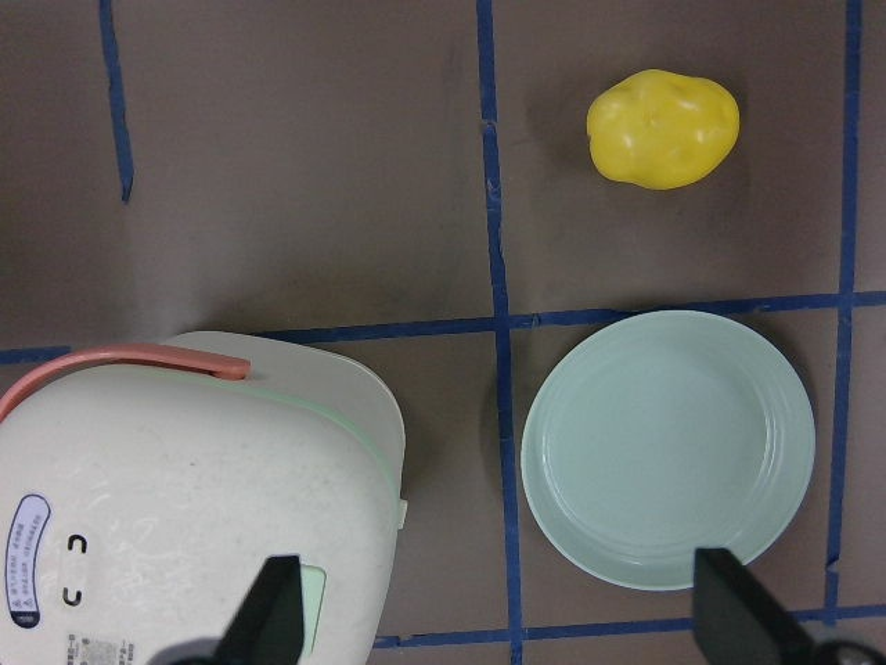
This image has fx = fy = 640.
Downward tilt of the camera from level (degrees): 80
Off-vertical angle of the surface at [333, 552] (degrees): 77
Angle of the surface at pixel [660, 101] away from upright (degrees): 77
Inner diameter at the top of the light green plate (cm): 19
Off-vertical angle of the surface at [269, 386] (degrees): 1
